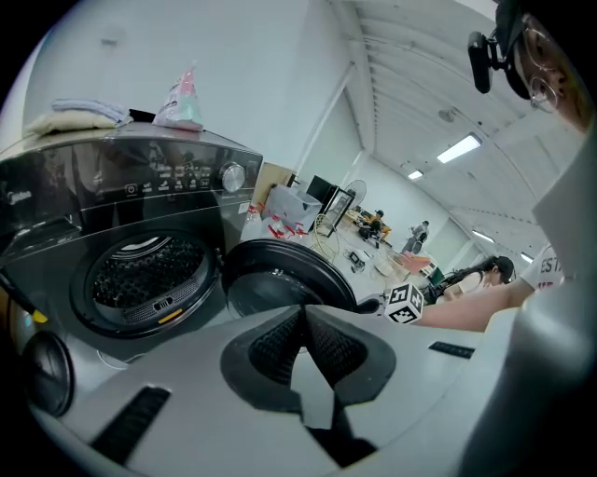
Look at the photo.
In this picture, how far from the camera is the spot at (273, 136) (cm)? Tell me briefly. The spot at (273, 136) has a depth from the camera of 114.3 centimeters.
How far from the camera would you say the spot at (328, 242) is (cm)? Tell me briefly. In this image, the depth of the spot at (328, 242) is roughly 277.0 centimeters.
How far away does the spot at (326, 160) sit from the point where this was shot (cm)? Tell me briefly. Seen from the camera, the spot at (326, 160) lies at a depth of 267.3 centimeters.
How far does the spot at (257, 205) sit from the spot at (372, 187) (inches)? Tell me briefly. The Euclidean distance from the spot at (372, 187) to the spot at (257, 205) measures 204.1 inches.
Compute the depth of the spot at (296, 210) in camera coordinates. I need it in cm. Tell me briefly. From where the picture was taken, the spot at (296, 210) is about 146.8 centimeters away.
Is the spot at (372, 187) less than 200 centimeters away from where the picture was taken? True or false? False.
